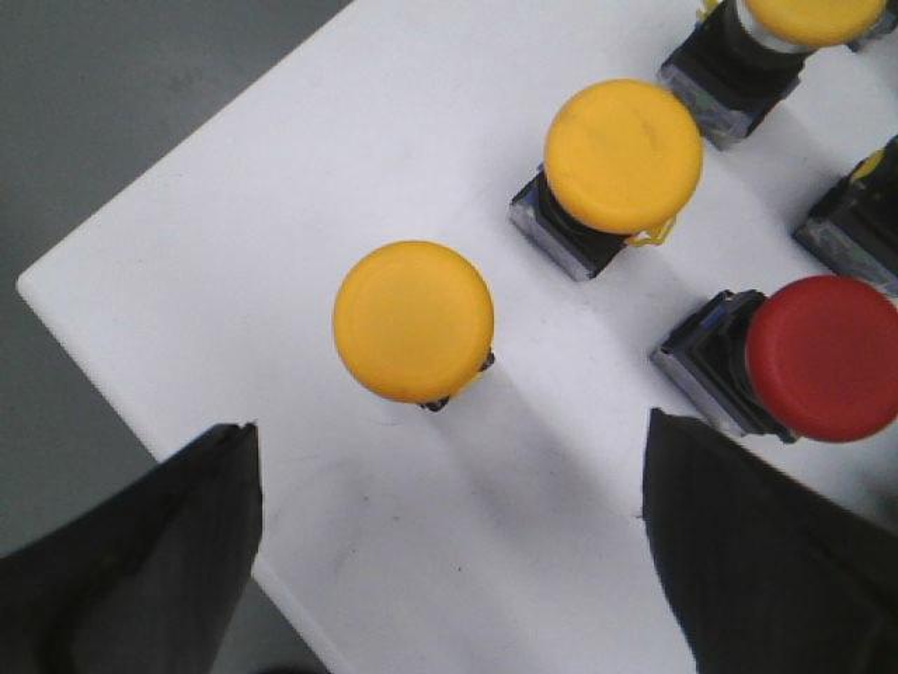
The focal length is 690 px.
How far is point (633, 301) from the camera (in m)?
0.236
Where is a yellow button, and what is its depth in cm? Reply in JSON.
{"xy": [413, 309], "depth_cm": 15.9}
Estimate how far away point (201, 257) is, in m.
0.237
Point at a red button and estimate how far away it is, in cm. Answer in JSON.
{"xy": [824, 336], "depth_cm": 15.9}
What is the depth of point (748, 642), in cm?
8.5
